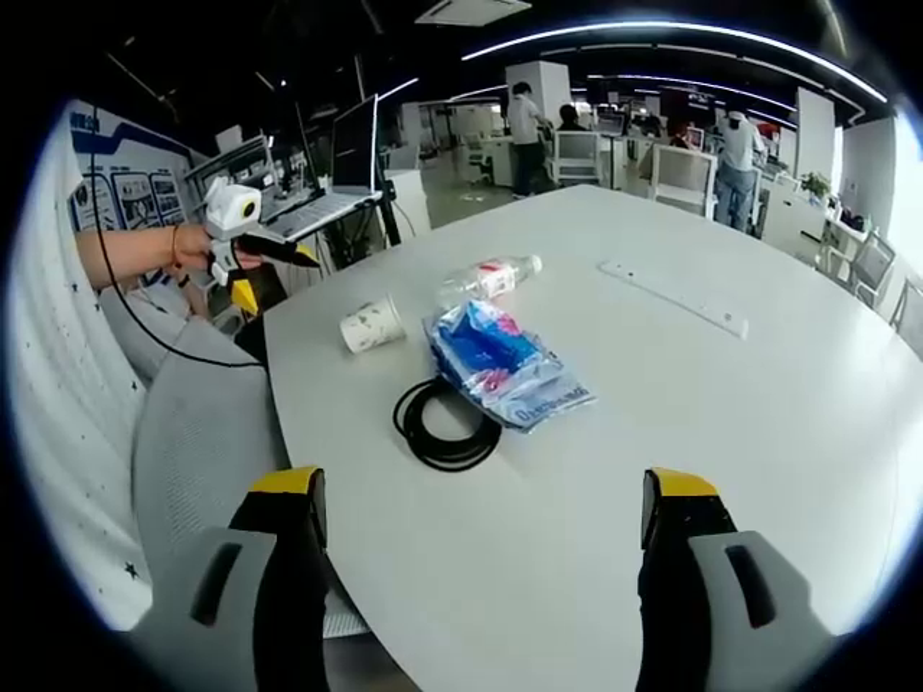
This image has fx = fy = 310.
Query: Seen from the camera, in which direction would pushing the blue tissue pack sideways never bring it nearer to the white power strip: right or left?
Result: Left
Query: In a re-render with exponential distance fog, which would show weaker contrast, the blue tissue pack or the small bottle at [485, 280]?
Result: The small bottle
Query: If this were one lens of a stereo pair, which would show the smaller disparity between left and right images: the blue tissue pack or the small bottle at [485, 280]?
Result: The small bottle
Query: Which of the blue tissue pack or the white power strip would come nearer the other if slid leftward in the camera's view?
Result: The white power strip
